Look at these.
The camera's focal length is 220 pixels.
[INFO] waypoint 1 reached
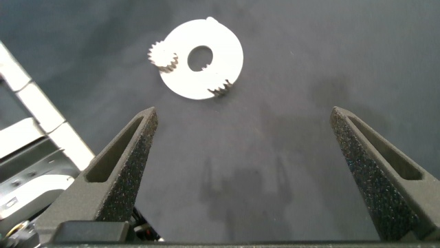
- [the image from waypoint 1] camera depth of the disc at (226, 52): 36.0 centimetres.
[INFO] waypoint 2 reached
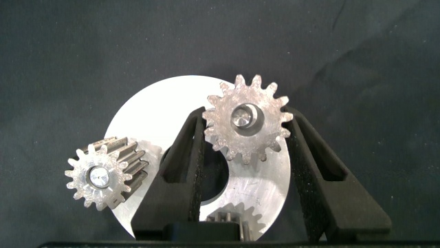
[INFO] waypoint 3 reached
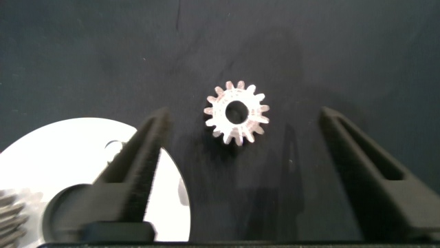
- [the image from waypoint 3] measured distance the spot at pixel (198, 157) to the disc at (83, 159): 7.5 centimetres.
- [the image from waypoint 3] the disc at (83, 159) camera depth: 14.6 centimetres.
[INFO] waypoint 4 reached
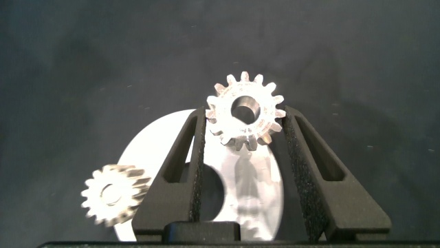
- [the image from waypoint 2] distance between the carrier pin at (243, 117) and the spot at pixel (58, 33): 15.0 centimetres.
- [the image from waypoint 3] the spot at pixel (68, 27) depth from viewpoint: 16.2 centimetres.
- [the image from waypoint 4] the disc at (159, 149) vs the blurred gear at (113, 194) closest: The blurred gear.
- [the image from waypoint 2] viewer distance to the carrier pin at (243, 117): 10.6 centimetres.
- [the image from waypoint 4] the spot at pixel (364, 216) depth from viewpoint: 6.5 centimetres.
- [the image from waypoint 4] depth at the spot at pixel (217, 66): 20.2 centimetres.
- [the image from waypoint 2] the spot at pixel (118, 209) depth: 16.3 centimetres.
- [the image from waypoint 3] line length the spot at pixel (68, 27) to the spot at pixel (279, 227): 21.1 centimetres.
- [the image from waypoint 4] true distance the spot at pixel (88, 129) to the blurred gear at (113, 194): 7.7 centimetres.
